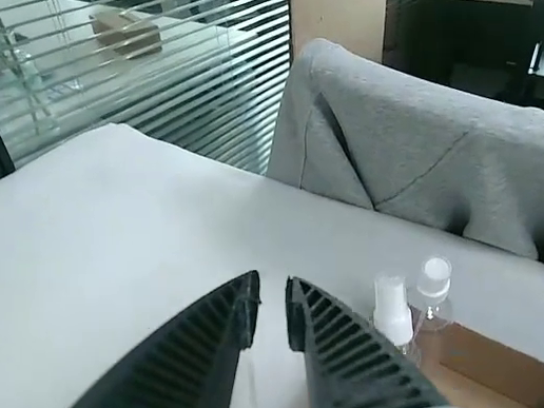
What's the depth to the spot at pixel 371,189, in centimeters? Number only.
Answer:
54.1
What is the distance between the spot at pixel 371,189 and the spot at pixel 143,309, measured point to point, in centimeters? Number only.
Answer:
27.6
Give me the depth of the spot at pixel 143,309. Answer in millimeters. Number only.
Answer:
464
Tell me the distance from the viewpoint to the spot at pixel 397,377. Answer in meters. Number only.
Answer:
0.089
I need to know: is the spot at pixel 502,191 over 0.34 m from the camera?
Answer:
yep
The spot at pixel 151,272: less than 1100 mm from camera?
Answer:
yep
